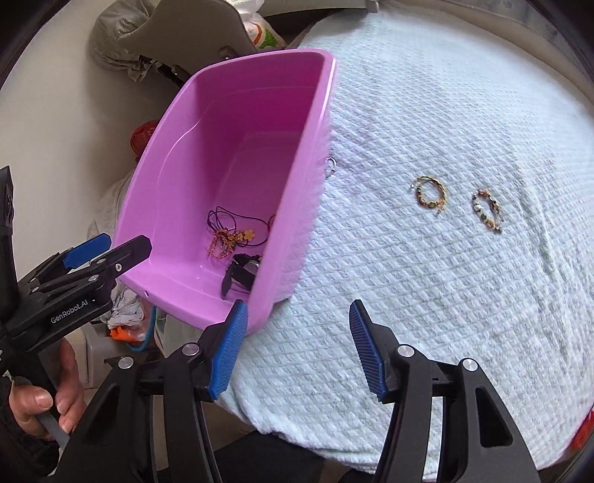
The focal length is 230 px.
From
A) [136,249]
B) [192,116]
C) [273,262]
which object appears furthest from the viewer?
[192,116]

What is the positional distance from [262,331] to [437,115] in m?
0.530

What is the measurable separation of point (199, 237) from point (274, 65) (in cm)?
32.4

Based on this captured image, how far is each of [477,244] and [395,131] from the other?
246mm

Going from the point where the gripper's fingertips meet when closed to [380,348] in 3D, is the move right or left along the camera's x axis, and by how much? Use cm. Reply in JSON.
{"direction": "right", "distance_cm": 3.1}

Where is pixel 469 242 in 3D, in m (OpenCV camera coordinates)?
(0.274, -0.018, 0.290)

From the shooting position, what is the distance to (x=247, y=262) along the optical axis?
36.1 cm

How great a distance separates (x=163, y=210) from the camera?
31.1 centimetres

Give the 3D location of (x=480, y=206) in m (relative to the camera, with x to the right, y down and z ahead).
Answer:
(0.313, -0.082, 0.293)

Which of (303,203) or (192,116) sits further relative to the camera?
(192,116)

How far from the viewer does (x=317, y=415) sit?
1.005 feet

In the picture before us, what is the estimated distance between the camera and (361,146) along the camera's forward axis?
36.5 cm

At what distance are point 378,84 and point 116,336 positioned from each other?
1182mm

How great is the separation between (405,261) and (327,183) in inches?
7.22

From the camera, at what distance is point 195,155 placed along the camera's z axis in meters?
0.341

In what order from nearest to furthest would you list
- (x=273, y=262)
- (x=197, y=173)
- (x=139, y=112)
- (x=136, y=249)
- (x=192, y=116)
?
1. (x=136, y=249)
2. (x=273, y=262)
3. (x=192, y=116)
4. (x=197, y=173)
5. (x=139, y=112)

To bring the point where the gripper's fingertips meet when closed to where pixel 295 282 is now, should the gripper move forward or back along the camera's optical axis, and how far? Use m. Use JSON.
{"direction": "forward", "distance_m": 0.204}

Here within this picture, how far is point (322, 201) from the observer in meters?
0.372

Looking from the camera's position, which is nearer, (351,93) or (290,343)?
(290,343)

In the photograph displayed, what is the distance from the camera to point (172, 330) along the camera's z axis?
0.399m

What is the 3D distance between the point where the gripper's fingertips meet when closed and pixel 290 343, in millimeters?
237

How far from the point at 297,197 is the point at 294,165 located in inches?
1.20

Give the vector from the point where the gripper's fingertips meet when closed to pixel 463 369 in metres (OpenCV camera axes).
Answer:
(0.060, 0.006, -0.069)

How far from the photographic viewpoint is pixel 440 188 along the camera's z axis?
31.7 centimetres

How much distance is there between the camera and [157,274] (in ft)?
0.949

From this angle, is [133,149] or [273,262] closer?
[273,262]

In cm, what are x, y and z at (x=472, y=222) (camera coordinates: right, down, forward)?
(28.7, -5.2, 29.3)
